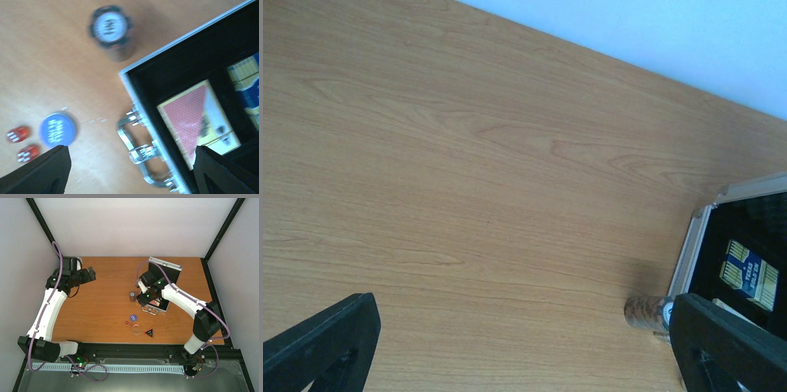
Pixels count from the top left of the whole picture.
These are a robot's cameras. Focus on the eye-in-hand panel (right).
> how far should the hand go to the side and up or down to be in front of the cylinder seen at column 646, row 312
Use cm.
right by 14.3 cm / down by 20.4 cm
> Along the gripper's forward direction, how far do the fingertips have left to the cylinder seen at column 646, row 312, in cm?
approximately 20.8 cm
